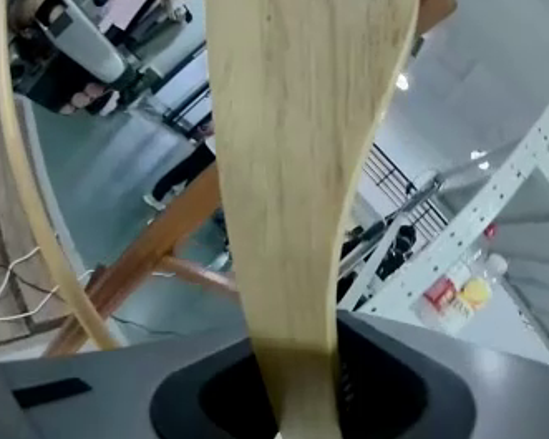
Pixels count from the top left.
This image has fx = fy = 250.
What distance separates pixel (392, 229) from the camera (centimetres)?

86.0 cm

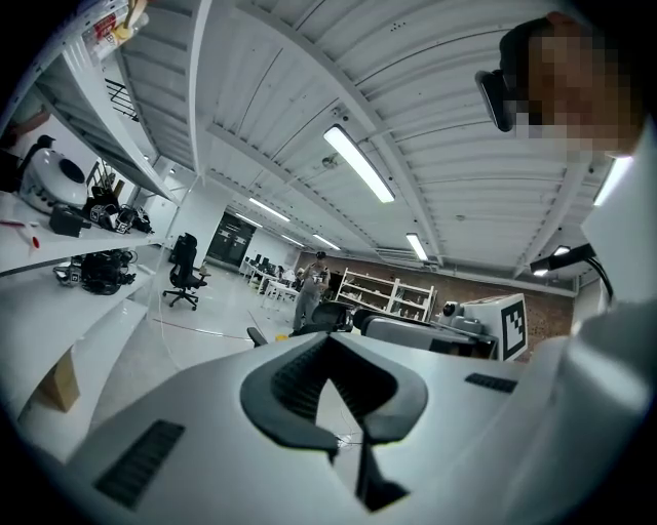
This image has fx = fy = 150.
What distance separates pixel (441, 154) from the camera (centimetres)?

127.8 cm

